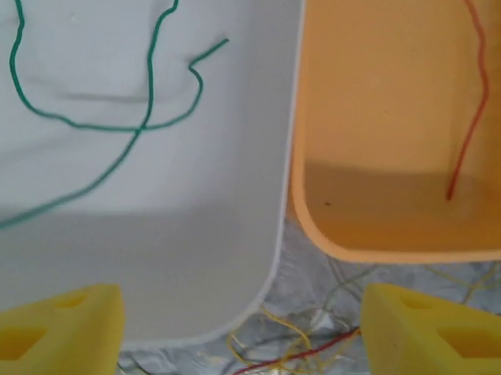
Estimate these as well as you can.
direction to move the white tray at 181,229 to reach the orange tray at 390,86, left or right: right
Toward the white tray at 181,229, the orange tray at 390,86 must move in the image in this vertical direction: down.
